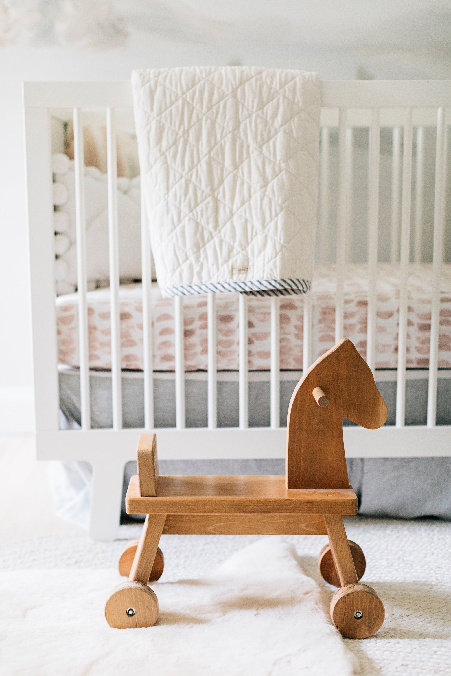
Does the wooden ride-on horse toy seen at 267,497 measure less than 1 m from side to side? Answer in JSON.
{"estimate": true}
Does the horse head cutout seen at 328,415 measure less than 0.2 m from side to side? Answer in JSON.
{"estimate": true}
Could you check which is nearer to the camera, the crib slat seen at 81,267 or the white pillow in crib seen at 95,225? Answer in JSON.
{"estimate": "crib slat"}
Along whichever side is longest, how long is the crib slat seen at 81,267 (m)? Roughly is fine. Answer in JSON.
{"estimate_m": 0.6}
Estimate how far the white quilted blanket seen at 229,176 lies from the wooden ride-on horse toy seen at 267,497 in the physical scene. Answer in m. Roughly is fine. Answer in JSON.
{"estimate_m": 0.6}
